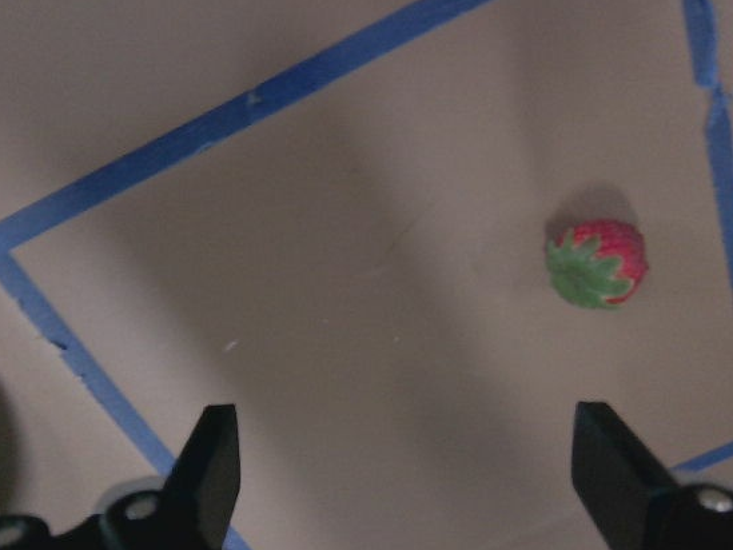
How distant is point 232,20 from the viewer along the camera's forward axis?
182 mm

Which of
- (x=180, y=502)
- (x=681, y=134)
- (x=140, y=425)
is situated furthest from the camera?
(x=140, y=425)

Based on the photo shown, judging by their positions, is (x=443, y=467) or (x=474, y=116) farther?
(x=443, y=467)

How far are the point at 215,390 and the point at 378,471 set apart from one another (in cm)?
8.0

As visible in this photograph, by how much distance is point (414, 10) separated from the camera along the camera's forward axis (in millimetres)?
187

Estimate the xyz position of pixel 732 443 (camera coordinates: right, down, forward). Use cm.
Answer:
(16.8, 7.8, 28.7)

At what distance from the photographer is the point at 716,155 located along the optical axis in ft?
0.72

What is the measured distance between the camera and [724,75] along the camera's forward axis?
0.21 meters

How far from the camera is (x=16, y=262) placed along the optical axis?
0.675 feet

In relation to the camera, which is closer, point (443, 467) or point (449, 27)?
point (449, 27)

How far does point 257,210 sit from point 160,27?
0.06 m

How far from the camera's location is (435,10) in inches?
7.39

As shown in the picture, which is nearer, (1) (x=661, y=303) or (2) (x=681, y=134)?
(2) (x=681, y=134)

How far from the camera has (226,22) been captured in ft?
0.60

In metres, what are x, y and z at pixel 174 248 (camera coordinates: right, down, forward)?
(-0.065, -0.009, 0.211)

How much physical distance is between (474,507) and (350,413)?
0.08m

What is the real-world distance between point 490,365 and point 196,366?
11.4cm

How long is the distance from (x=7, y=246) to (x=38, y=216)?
0.01 metres

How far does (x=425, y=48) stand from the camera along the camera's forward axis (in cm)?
19.2

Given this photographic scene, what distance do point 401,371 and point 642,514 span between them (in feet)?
0.46

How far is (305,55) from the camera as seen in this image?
0.619 feet

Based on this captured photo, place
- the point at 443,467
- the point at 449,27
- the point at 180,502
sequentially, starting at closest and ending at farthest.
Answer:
the point at 180,502
the point at 449,27
the point at 443,467

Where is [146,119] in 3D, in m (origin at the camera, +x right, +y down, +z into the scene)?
(-0.068, -0.048, 0.191)
